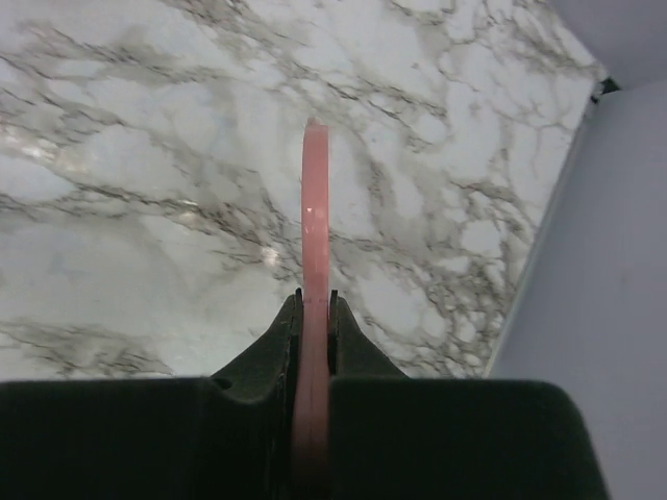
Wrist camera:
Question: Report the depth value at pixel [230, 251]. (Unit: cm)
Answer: Pixel [230, 251] sits about 31.7 centimeters away.

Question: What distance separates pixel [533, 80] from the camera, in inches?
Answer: 17.5 inches.

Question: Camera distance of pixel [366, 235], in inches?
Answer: The depth is 14.4 inches.

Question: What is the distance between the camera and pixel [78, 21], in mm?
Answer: Approximately 267 millimeters.

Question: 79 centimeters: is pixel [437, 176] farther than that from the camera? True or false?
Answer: False.

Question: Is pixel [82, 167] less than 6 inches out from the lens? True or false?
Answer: False.

